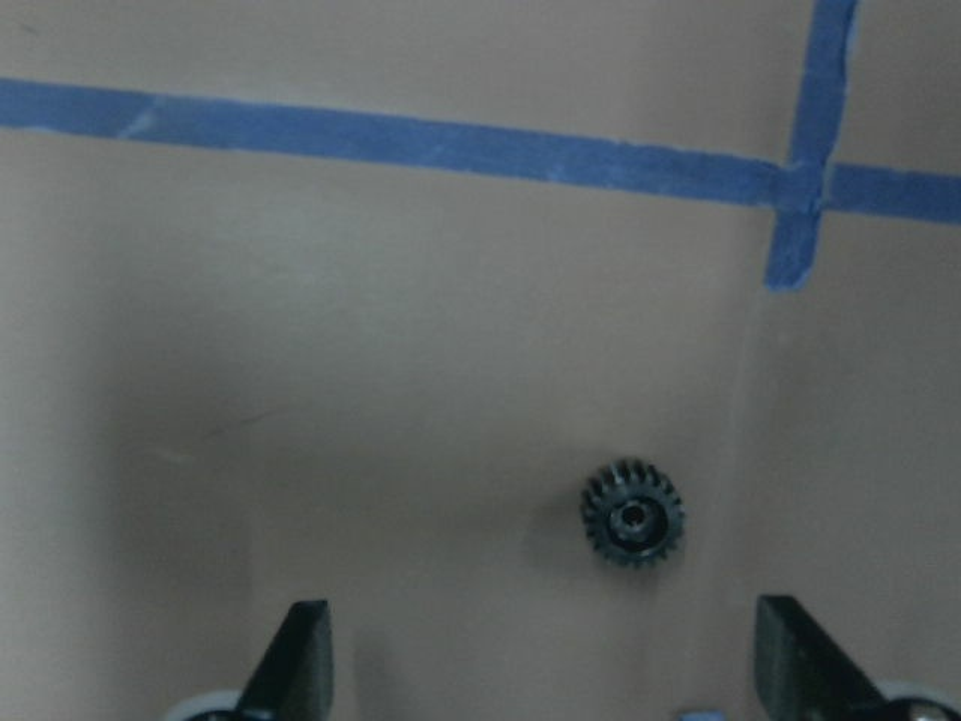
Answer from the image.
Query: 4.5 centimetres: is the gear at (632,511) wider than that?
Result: no
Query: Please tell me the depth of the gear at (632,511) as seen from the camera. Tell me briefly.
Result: Somewhere near 15.1 centimetres.
